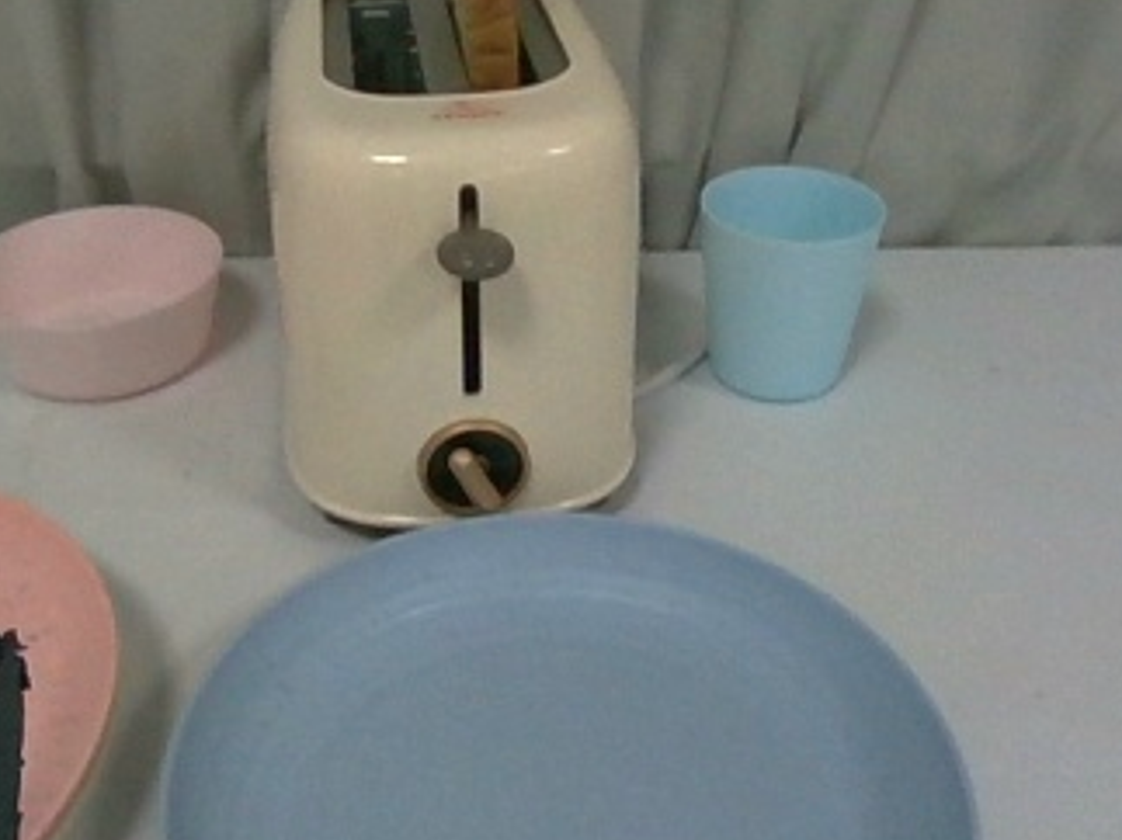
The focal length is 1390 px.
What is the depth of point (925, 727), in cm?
40.7
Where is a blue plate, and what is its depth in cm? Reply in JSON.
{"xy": [574, 827], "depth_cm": 40.4}
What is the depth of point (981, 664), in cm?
46.7
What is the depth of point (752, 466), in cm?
57.0
